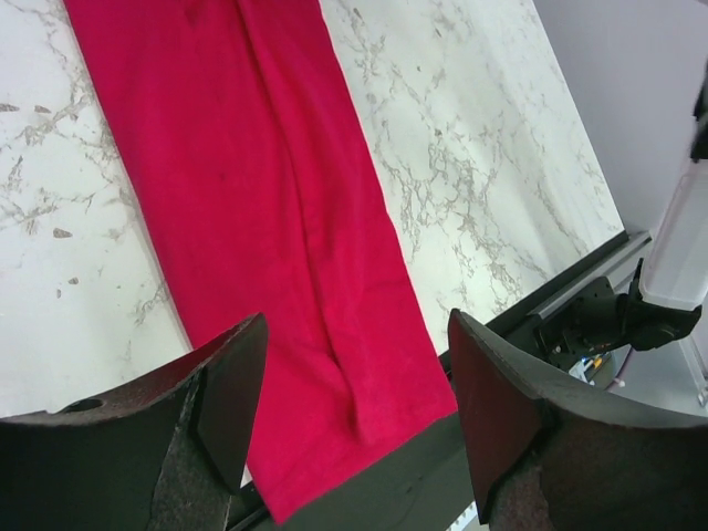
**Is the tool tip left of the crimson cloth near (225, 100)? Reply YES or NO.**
NO

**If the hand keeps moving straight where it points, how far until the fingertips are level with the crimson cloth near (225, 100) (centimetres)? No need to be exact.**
Around 26 cm to go.

